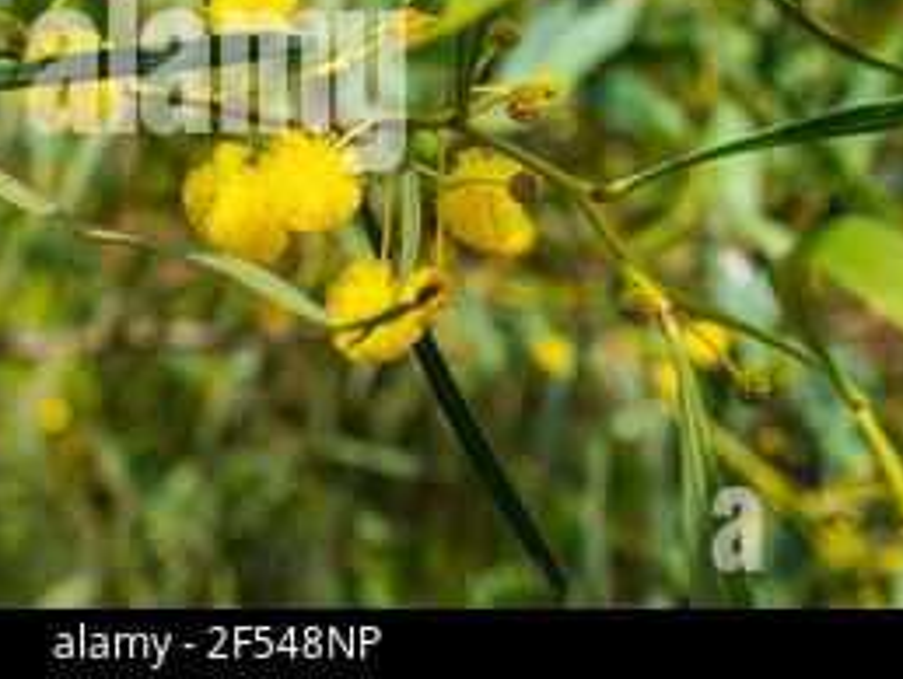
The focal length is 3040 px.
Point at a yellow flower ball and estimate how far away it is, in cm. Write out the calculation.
Position in the image: (236, 208)
Endpoints: (208, 159), (267, 260)
Apparent size = sqrt((267 - 208)^2 + (260 - 159)^2) = 117 px
Actual size ≈ 1.2 cm
Depth = focal length * actual size / apparent size = 3040 * 1.2 / 117 = 31.2 cm
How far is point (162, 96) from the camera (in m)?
0.30
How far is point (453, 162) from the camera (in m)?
0.31
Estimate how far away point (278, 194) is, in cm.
29.6
